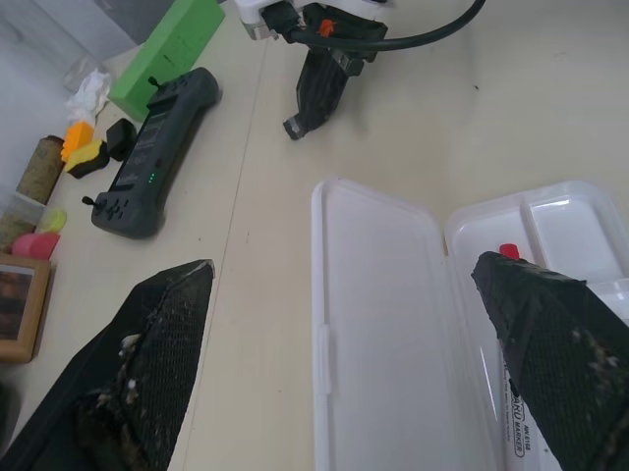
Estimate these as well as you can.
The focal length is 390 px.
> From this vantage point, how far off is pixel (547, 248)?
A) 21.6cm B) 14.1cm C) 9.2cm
A
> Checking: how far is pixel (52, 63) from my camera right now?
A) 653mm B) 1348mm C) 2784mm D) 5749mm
A
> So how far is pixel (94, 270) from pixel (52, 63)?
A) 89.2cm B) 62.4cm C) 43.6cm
C
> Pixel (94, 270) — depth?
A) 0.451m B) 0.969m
A
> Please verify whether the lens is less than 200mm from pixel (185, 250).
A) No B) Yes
A
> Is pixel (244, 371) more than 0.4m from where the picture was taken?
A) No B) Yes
A
